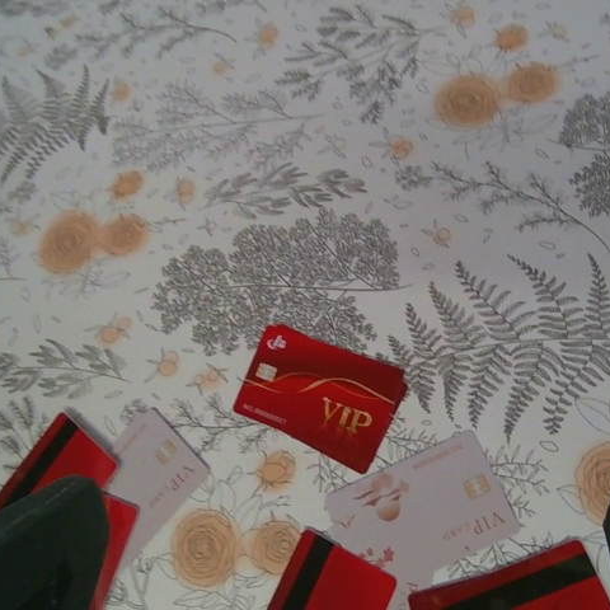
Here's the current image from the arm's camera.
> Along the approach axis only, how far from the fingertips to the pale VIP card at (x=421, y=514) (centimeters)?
13.4
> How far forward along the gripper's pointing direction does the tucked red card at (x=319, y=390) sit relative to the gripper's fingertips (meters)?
0.183
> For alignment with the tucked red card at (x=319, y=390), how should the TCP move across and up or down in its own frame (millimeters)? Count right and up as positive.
[-24, -99]
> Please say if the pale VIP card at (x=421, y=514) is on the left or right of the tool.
right
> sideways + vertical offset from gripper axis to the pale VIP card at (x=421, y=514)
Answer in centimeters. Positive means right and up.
[3.0, -14.0]
